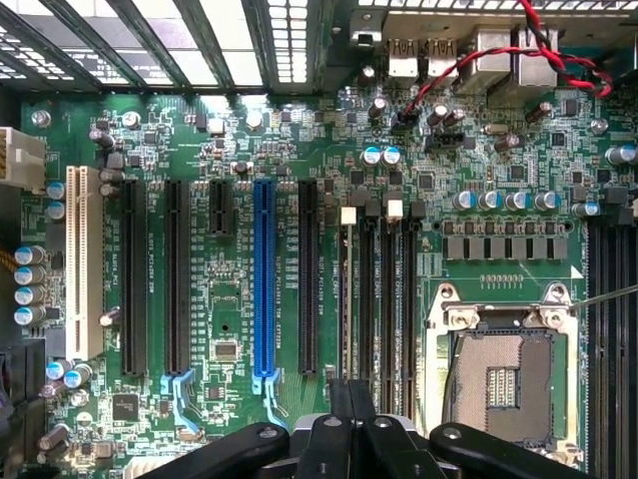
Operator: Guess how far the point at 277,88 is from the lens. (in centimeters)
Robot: The point at 277,88 sits about 18.5 cm away.
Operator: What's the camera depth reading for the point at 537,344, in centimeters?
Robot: Roughly 19.3 cm from the viewpoint.
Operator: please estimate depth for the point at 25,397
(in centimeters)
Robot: Close to 17.1 cm.
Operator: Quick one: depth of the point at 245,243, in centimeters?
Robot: About 19.0 cm from the camera.
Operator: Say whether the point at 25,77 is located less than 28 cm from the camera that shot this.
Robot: Yes.
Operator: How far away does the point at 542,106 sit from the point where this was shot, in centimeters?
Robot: Approximately 18.4 cm.
